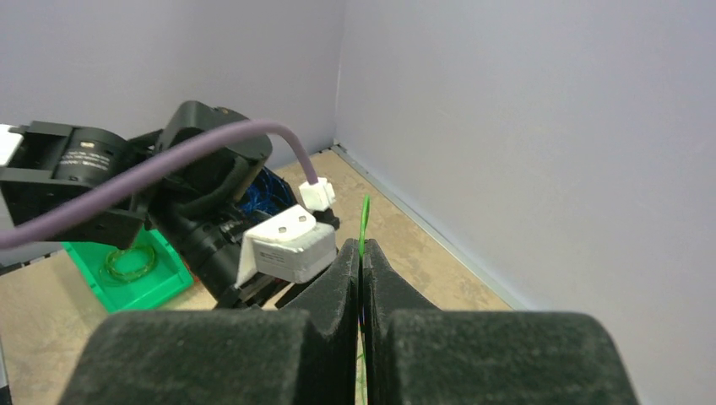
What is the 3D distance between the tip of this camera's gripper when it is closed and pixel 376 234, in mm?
628

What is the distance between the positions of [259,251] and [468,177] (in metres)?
0.544

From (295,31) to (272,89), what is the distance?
0.425ft

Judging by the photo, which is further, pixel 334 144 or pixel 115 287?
pixel 334 144

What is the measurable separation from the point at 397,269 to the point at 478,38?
430 mm

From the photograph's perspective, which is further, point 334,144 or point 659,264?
point 334,144

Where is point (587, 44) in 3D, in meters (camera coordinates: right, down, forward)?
(0.287, -0.212, 0.468)

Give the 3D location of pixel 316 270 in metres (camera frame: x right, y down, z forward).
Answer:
(-0.032, 0.041, 0.241)

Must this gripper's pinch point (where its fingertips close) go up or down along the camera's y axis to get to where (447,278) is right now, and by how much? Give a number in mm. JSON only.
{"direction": "down", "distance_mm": 121}

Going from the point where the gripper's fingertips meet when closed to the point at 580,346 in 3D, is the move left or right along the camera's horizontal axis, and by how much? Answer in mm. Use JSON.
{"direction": "right", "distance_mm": 21}

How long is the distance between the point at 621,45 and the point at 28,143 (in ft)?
1.956

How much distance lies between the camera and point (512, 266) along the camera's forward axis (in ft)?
2.289

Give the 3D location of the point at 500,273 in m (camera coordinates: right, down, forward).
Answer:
(0.268, 0.129, 0.724)

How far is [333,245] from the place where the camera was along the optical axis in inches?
9.75

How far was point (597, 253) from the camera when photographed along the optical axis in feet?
1.838

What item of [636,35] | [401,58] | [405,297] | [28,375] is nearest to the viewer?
[405,297]

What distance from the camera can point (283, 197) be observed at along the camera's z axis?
0.748 metres

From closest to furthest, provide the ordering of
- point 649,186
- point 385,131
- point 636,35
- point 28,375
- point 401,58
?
point 636,35
point 649,186
point 28,375
point 401,58
point 385,131

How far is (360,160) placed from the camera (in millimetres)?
952

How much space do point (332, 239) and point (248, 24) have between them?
1.948 ft

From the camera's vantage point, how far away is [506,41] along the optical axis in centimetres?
54.7

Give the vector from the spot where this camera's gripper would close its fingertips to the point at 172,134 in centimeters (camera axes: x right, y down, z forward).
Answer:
(-12.9, -6.5, 9.8)

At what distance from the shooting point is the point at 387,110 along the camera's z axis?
2.641 feet

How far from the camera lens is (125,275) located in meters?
0.630

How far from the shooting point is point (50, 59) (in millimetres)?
524

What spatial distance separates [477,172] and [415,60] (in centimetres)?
24.2
